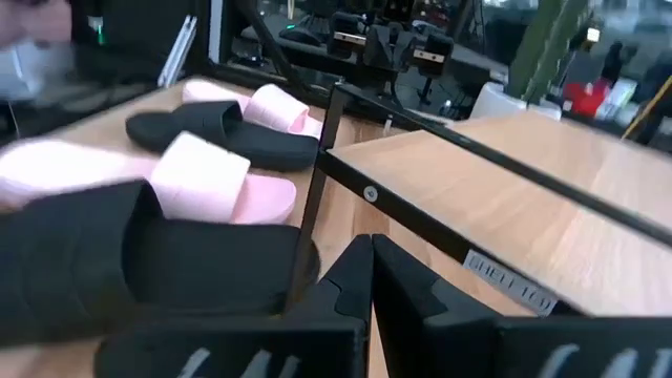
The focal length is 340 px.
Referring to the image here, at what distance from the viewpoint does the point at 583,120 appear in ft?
7.857

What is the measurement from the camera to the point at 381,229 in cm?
38.2

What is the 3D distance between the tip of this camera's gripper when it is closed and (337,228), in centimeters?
25.5

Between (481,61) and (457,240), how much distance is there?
1095mm

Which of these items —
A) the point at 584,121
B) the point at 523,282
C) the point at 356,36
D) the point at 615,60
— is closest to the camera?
the point at 523,282

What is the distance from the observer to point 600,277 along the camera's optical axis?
0.448 feet

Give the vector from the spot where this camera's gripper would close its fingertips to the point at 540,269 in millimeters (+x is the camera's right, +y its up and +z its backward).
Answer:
(67, -12, -23)

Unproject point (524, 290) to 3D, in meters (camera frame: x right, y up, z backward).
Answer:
(0.068, -0.037, -0.127)

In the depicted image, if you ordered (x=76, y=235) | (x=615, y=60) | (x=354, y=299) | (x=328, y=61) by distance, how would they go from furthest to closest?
1. (x=615, y=60)
2. (x=328, y=61)
3. (x=76, y=235)
4. (x=354, y=299)

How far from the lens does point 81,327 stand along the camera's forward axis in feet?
0.637

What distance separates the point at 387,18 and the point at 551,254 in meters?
0.454

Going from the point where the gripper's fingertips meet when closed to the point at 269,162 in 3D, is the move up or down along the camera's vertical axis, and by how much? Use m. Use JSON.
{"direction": "up", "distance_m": 0.055}

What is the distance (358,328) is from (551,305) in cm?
11.7

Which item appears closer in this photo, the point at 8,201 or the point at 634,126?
the point at 8,201

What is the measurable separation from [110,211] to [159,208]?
52 millimetres

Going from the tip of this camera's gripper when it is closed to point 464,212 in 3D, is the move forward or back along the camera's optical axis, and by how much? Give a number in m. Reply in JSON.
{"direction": "forward", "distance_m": 0.047}

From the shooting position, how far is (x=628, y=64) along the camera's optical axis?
10.848 feet

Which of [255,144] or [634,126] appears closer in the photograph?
[255,144]

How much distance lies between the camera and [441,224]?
0.145 m

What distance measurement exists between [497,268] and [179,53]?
703 mm

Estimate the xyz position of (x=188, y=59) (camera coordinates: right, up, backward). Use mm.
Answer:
(-316, 270, -691)

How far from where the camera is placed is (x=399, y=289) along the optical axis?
71 millimetres

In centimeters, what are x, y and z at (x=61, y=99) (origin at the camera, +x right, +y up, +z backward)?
(-37.3, 12.2, -44.5)

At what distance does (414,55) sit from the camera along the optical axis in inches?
19.97

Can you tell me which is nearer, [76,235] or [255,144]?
[76,235]

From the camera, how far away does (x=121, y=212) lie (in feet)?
0.730

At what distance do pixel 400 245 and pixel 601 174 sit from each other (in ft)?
0.616
